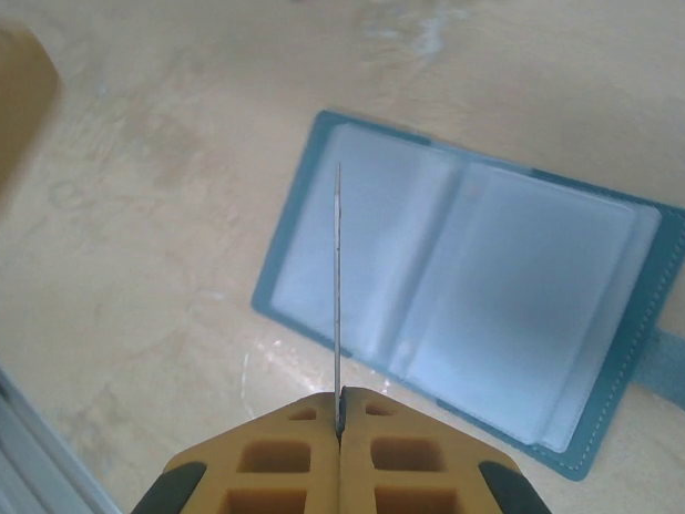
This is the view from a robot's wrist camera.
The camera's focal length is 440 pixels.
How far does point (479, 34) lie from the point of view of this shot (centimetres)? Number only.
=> 19.0
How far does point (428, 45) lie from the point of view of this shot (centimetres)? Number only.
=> 20.0
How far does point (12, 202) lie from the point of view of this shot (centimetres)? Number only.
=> 32.5
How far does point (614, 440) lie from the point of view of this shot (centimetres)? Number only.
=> 15.8
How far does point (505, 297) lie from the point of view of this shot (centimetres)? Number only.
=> 17.1
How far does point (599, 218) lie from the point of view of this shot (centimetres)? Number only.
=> 16.1
